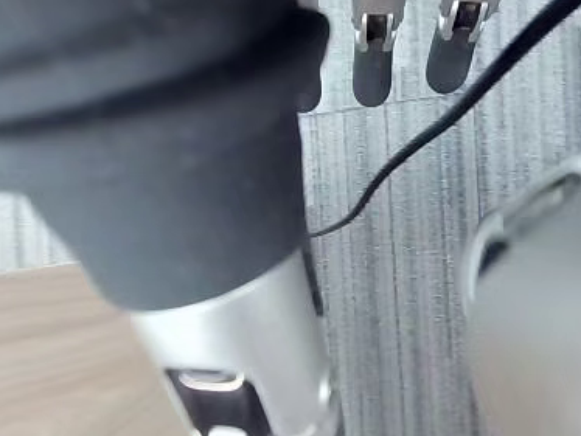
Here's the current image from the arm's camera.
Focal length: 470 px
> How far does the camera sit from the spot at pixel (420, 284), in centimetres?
63.6
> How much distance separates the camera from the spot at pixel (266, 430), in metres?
0.072
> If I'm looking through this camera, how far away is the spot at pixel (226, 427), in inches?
2.8
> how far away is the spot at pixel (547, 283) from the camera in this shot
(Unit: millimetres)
116
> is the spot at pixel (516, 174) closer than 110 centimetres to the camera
yes
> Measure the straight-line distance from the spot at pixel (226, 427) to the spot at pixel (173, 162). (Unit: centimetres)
4.3
